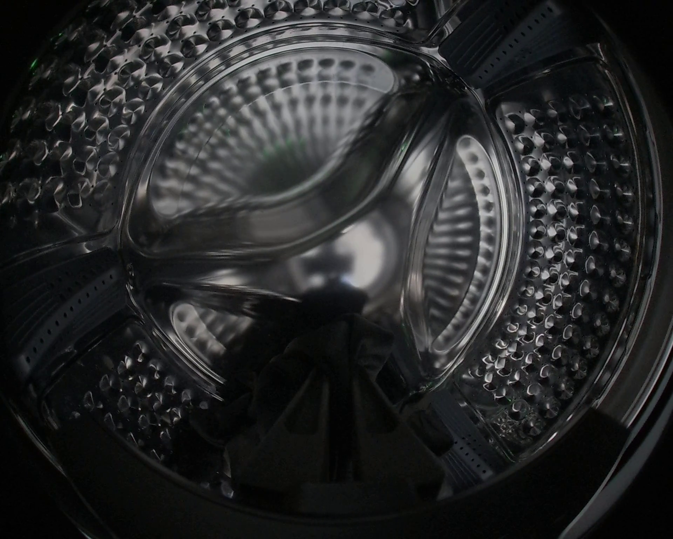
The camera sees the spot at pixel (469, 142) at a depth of 15.5 centimetres.
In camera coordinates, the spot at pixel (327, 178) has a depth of 13.6 centimetres.
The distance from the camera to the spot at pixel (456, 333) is 23.3 centimetres.
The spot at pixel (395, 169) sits 13.7 centimetres from the camera.
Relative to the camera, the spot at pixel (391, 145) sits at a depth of 13.3 centimetres.
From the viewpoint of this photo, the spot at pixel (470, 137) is 15.2 centimetres away.
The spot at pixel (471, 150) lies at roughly 15.8 centimetres from the camera.
